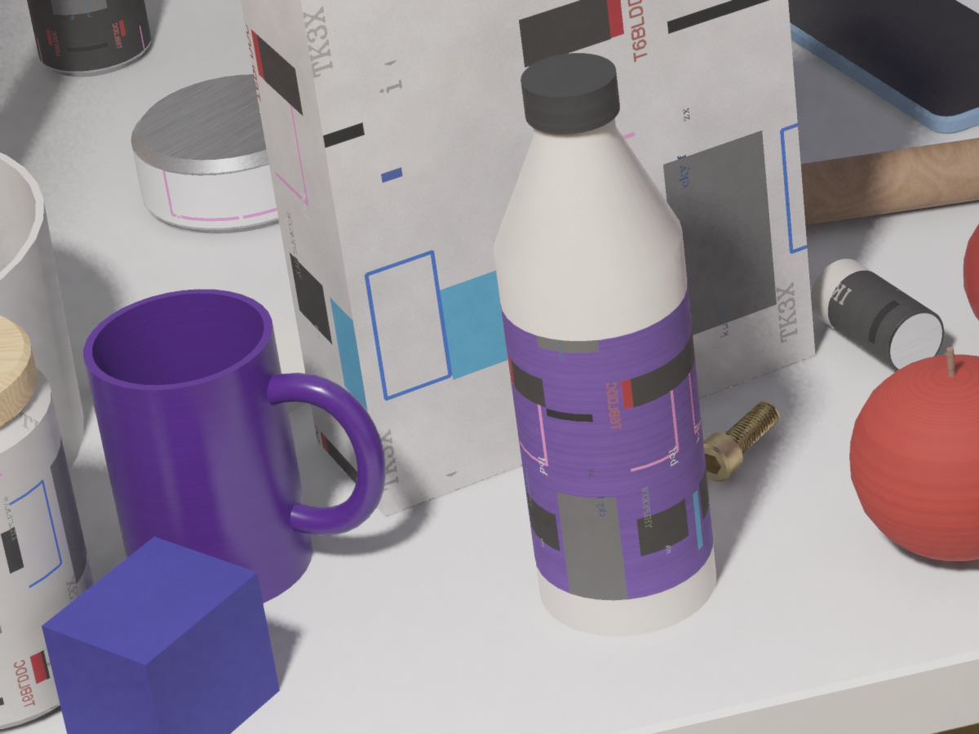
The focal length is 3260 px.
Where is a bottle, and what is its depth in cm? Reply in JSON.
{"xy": [602, 366], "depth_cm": 103.7}
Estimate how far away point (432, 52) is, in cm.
109.4
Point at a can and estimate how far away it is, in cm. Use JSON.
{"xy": [206, 158], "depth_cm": 134.7}
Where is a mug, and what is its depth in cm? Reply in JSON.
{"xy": [218, 434], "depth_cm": 109.5}
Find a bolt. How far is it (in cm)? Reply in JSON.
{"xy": [737, 441], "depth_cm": 116.6}
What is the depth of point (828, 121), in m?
1.386
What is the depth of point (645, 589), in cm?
108.4
